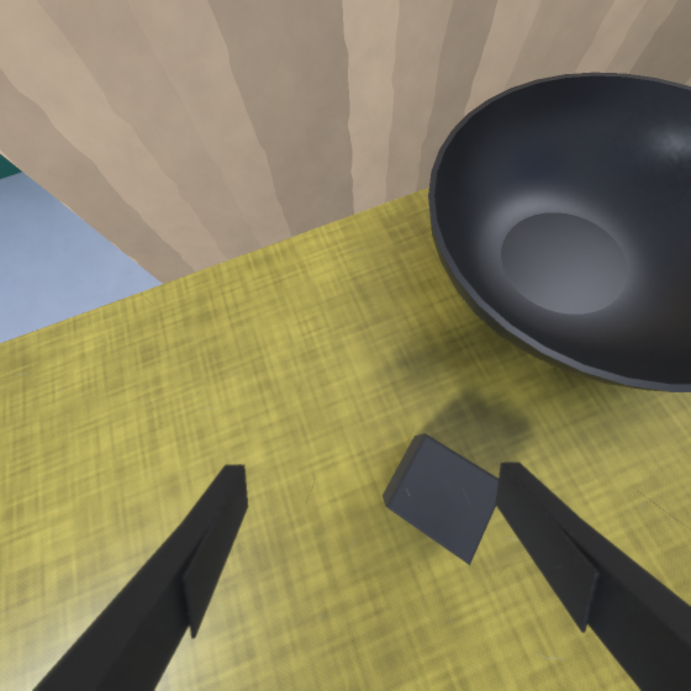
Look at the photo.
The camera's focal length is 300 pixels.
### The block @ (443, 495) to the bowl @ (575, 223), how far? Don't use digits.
nineteen centimetres

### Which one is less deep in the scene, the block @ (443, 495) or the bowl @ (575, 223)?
the block

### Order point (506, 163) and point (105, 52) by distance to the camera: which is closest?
point (506, 163)

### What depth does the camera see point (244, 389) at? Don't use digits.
eighteen centimetres

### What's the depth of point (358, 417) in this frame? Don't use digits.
seventeen centimetres

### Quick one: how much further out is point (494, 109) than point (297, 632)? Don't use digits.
three centimetres

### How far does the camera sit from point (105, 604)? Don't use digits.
fifteen centimetres

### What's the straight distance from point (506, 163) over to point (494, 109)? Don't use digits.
three centimetres

